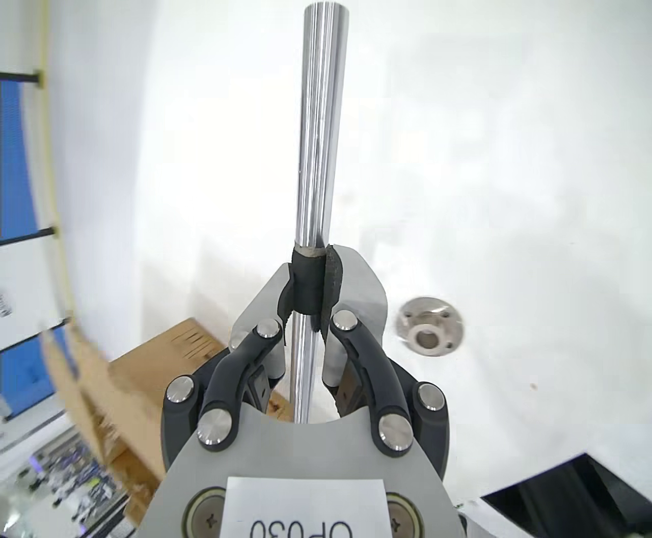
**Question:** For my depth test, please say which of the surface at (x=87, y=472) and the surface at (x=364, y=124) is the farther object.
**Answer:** surface at (x=87, y=472)

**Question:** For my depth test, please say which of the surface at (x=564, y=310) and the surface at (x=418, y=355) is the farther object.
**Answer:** surface at (x=418, y=355)

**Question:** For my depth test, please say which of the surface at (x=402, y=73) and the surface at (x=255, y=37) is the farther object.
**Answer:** surface at (x=255, y=37)

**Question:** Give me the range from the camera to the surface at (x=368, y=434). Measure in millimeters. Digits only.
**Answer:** 58

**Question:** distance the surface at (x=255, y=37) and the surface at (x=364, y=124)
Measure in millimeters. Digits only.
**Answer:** 130

